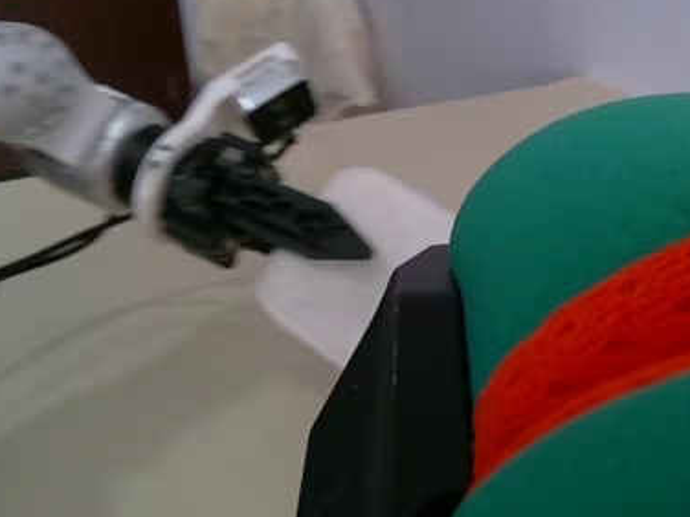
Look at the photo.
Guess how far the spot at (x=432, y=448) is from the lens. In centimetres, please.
About 6.4 cm from the camera.

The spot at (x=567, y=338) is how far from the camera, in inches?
Estimated at 2.4 in.

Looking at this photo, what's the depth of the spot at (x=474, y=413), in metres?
It's roughly 0.067 m from the lens.

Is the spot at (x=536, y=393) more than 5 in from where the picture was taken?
no

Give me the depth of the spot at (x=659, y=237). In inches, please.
The camera is 2.4 in from the spot at (x=659, y=237).

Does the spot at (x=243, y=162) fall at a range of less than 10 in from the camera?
no

